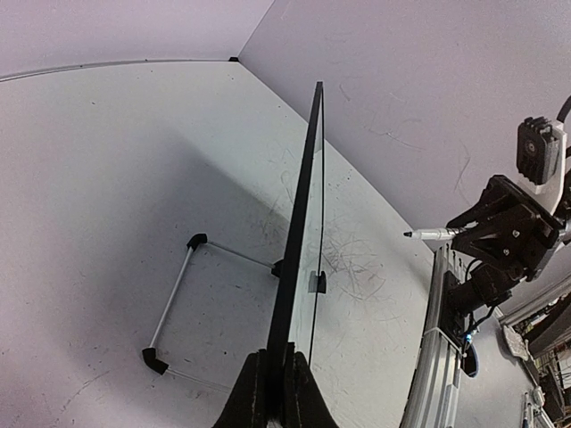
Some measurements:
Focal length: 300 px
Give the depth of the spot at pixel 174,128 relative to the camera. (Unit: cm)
43.0 cm.
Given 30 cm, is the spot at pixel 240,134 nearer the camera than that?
No.
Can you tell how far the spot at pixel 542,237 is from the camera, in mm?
204 mm.
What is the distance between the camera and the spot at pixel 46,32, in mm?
320 mm.
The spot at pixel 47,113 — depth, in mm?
305 mm.
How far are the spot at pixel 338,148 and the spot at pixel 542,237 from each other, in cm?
58.0 cm.
